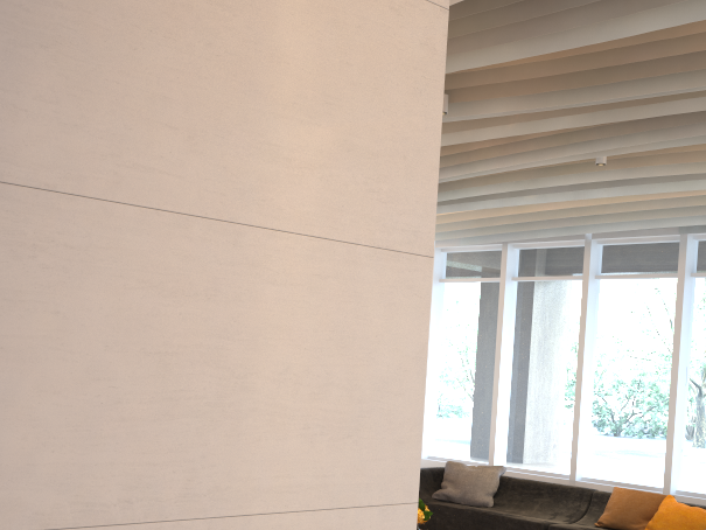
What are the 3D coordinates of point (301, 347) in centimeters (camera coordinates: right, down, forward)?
(-12, 19, 233)

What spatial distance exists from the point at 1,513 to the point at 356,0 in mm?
1405

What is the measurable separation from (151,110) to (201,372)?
534 millimetres

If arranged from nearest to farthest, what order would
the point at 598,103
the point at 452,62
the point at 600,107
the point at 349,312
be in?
the point at 349,312 < the point at 452,62 < the point at 598,103 < the point at 600,107

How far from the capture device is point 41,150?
6.18 feet

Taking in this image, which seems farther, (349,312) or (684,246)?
(684,246)

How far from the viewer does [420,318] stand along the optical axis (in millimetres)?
2620

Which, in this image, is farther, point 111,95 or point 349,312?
point 349,312

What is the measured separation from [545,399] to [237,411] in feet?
43.0

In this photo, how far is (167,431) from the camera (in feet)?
6.75

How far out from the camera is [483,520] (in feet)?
30.4

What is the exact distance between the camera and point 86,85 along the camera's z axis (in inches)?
77.1

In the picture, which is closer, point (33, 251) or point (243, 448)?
point (33, 251)

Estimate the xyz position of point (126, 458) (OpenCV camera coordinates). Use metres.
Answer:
(-0.44, 0.38, 1.98)

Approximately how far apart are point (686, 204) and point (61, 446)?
11459 millimetres

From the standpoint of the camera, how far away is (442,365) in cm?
1624

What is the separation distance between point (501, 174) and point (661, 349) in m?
4.16

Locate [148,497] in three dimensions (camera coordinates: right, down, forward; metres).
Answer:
(-0.41, 0.46, 2.02)

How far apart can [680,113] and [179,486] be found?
23.1 feet

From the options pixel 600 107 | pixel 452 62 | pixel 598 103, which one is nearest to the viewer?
pixel 452 62

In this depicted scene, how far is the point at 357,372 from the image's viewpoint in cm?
245

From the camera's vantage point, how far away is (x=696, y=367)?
13.4m

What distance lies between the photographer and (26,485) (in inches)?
72.0
